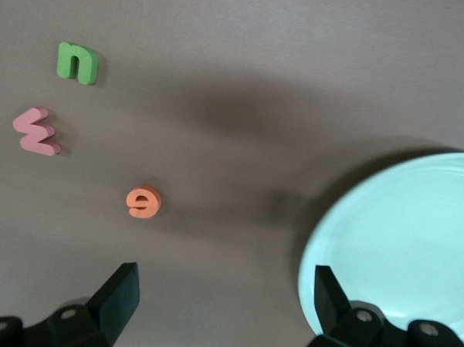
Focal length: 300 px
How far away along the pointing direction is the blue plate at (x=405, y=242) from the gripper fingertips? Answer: Close to 6.7 centimetres.
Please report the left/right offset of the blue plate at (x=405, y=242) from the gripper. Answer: 13.4 centimetres to the right, roughly.
